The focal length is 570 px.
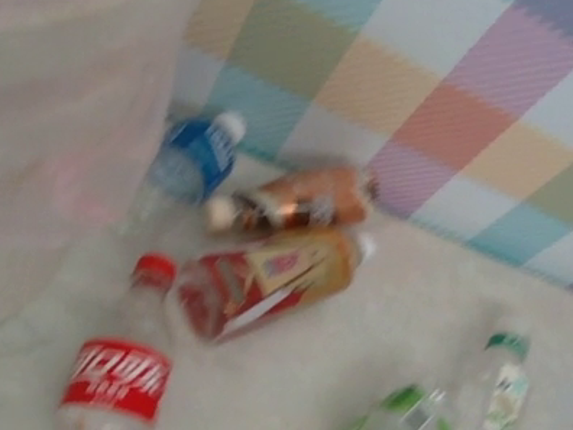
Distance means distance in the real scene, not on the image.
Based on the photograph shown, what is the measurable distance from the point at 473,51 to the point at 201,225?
0.915ft

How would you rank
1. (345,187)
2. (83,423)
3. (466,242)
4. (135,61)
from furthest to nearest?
1. (466,242)
2. (345,187)
3. (83,423)
4. (135,61)

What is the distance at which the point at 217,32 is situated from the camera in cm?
50.1

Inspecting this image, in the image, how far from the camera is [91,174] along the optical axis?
0.255 meters

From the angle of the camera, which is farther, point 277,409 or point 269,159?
point 269,159

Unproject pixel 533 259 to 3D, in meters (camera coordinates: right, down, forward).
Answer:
(0.314, 0.057, 0.698)

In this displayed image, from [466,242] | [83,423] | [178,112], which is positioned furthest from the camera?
[466,242]

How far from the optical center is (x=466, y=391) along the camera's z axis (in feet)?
1.681

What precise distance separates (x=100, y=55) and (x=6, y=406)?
0.284 metres

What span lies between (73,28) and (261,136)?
16.30 inches

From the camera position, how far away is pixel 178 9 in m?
0.222

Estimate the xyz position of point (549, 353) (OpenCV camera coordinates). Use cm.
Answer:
(30.6, 16.1, 63.0)

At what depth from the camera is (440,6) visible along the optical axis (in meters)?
0.454

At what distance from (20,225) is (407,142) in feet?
1.341

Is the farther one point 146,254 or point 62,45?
point 146,254

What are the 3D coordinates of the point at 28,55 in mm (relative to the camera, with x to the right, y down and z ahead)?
(-75, -46, 174)

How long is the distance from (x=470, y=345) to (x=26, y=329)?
16.58 inches

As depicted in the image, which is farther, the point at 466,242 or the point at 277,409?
the point at 466,242

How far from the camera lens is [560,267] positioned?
2.306 ft

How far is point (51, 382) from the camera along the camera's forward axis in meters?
0.398

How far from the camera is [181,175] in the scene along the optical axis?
47.7 cm

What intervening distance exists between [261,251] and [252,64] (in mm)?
177

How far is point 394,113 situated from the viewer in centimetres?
54.6
